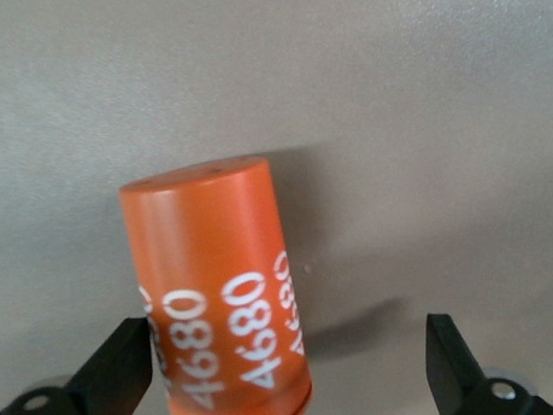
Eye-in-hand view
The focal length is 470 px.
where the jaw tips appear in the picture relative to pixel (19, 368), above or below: above
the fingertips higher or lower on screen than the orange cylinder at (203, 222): lower
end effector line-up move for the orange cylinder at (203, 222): left by 2.1 cm, then up by 4.6 cm
